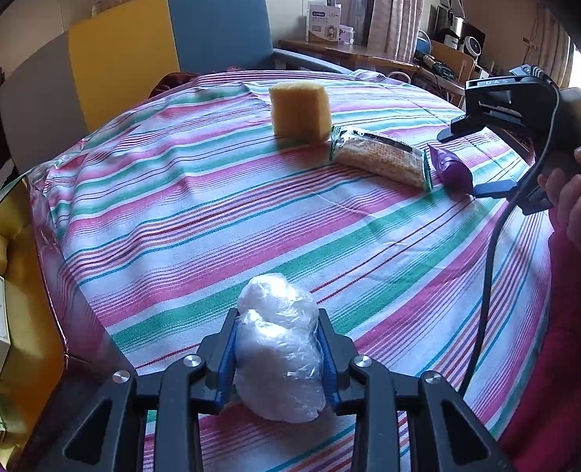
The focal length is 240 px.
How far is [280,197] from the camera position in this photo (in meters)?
0.19

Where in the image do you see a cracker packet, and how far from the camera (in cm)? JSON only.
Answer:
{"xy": [380, 156], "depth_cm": 21.3}

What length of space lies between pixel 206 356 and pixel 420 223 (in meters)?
0.19

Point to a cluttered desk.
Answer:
[360,52]

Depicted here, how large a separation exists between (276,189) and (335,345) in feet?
0.47

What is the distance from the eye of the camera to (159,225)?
0.16 meters

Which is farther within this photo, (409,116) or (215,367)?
(409,116)

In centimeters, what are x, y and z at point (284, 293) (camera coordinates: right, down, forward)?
(-0.3, 2.5, 10.1)

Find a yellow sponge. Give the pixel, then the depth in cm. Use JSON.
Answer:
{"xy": [300, 113], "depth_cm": 22.1}

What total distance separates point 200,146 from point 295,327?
0.23m

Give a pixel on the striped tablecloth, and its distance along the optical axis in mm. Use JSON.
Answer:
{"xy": [204, 213], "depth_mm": 176}

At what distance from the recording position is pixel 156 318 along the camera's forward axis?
119mm

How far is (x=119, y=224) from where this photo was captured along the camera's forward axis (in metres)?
0.16

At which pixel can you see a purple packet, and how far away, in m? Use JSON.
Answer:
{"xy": [452, 168], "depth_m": 0.203}

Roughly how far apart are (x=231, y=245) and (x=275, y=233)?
0.102 feet

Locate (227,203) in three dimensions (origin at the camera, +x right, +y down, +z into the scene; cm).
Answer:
(-5.0, -2.6, 18.5)

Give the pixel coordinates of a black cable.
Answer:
(490, 272)

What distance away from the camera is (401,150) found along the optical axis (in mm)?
216

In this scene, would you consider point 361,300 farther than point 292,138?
No

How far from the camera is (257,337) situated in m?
0.09

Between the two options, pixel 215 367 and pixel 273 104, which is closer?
pixel 215 367

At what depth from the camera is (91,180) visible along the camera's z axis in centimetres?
19.6

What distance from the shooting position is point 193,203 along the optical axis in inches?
7.15
